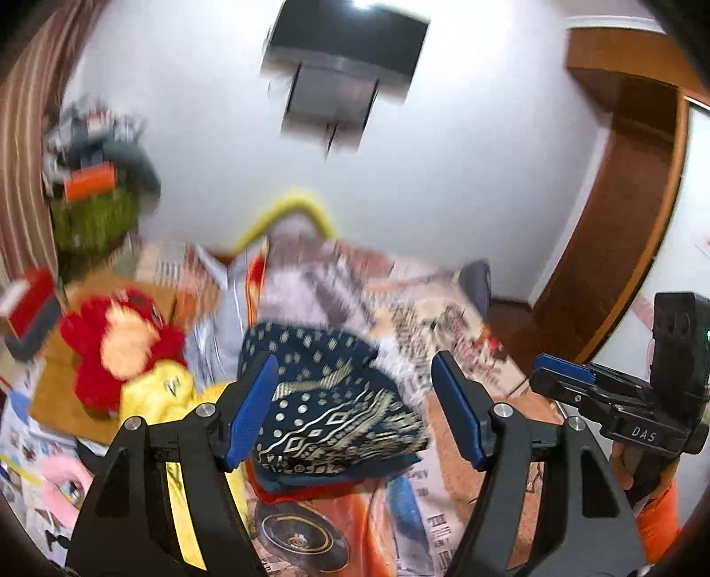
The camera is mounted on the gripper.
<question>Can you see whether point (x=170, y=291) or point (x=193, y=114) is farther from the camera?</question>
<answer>Point (x=193, y=114).</answer>
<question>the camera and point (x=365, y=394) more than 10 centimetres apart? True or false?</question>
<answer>True.</answer>
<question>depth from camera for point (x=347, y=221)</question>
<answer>153.3 centimetres.</answer>
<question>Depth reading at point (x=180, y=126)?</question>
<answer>103.0 centimetres.</answer>
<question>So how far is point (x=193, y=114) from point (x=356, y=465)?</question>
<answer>157.4 centimetres.</answer>
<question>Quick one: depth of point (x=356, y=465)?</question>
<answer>30.3 centimetres.</answer>
